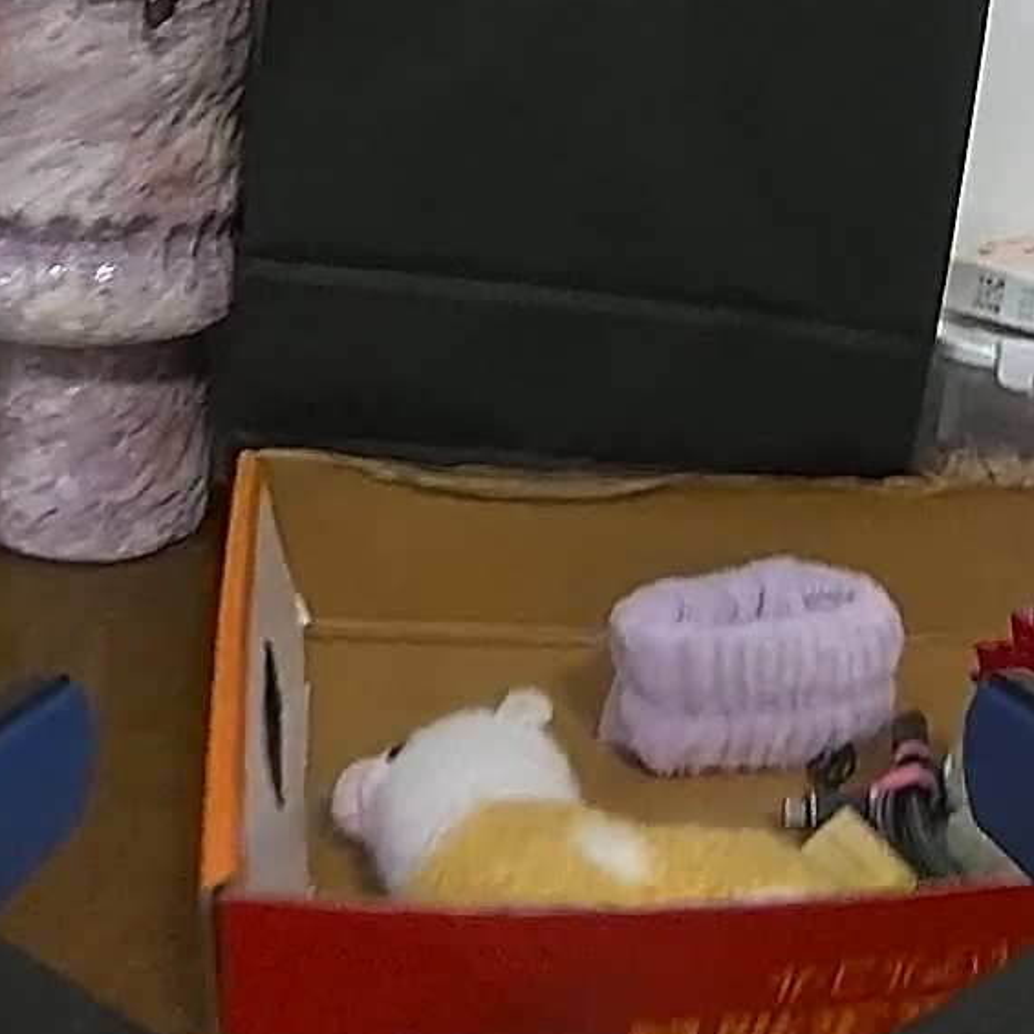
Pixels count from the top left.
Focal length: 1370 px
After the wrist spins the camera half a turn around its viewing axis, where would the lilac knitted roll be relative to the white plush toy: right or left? left
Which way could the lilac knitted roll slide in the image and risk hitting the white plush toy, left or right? left
